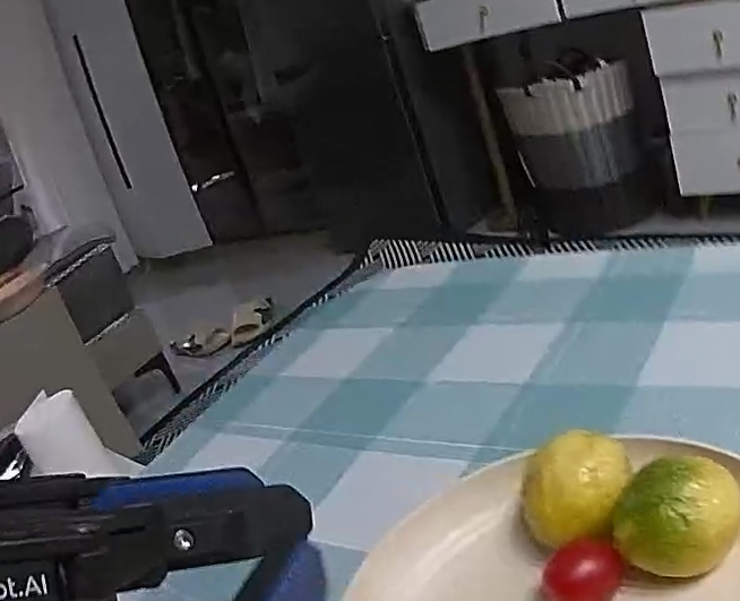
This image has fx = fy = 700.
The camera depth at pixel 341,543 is 0.38 m.
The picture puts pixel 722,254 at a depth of 0.53 m.
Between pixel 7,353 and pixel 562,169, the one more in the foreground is pixel 7,353.
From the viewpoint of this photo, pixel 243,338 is 2.20 m away.
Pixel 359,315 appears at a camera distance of 0.67 m.
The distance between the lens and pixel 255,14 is 2.38 m.
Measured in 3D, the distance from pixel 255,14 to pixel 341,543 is 2.36 m.
